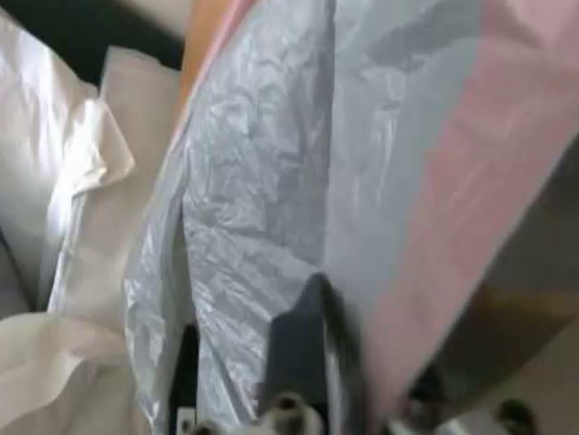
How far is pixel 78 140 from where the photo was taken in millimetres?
608

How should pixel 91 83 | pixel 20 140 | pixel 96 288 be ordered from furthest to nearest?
pixel 91 83 → pixel 20 140 → pixel 96 288

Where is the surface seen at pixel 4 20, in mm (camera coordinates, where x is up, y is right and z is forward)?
(192, -373, 605)

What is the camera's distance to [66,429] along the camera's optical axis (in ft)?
1.286

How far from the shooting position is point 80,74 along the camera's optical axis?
707 mm

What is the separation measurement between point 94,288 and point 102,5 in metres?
0.353

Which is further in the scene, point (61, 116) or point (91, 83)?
point (91, 83)

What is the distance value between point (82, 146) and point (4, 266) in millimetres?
169

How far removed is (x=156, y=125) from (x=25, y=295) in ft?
0.855

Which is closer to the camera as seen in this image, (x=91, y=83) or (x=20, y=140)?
(x=20, y=140)

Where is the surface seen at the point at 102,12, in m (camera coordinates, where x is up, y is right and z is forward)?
(0.235, -0.286, 0.708)

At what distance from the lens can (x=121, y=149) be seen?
60.2 centimetres

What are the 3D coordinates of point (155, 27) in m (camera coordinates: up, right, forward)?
(0.231, -0.217, 0.746)

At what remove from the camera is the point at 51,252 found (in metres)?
0.643

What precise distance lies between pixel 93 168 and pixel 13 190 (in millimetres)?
138

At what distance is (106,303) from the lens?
53.8 centimetres

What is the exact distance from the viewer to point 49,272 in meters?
0.656

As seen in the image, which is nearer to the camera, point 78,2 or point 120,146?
point 120,146

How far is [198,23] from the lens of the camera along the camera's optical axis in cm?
60.1

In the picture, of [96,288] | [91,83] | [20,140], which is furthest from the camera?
[91,83]

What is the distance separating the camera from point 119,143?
0.602 m

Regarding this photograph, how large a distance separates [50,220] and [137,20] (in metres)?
0.275

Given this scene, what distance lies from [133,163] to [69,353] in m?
0.251
